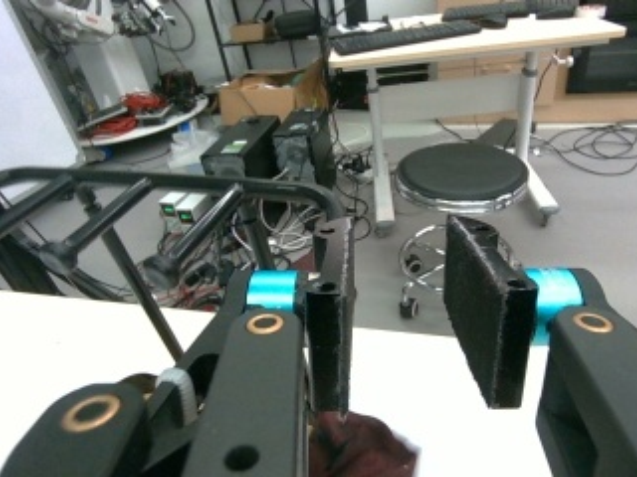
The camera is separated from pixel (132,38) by 114.5 inches.
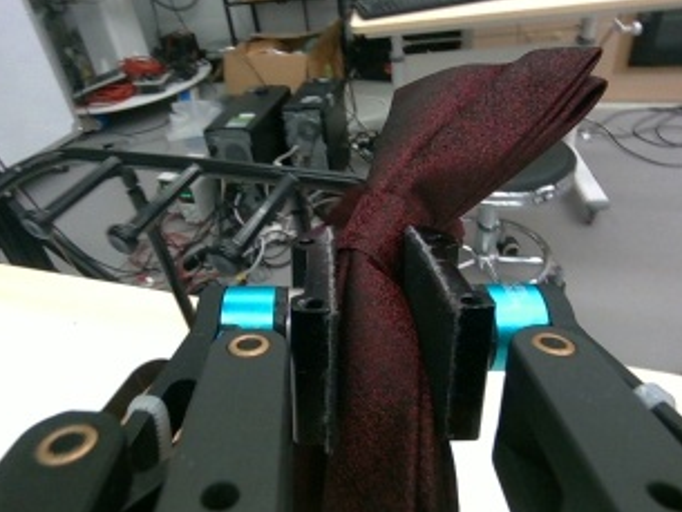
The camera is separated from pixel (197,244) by 63.6 inches.
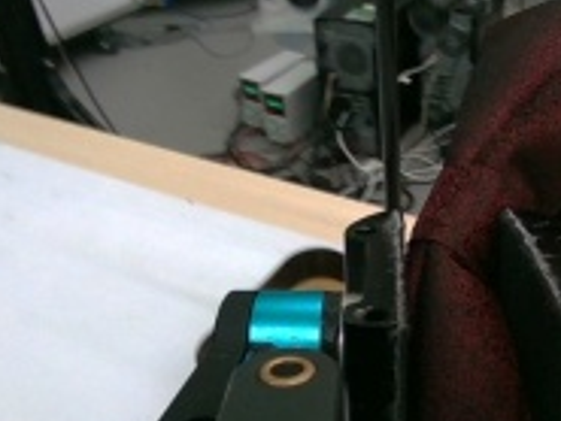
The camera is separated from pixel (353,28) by 60.4 inches.
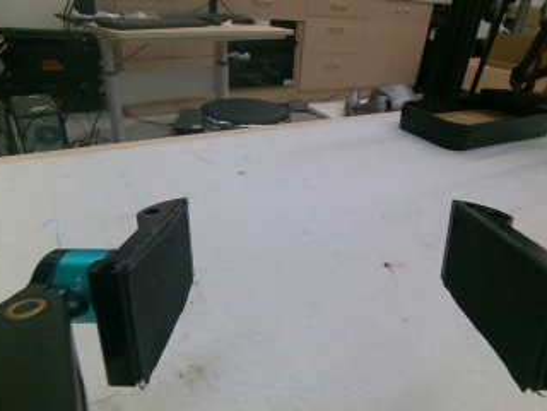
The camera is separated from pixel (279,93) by 115.5 inches.
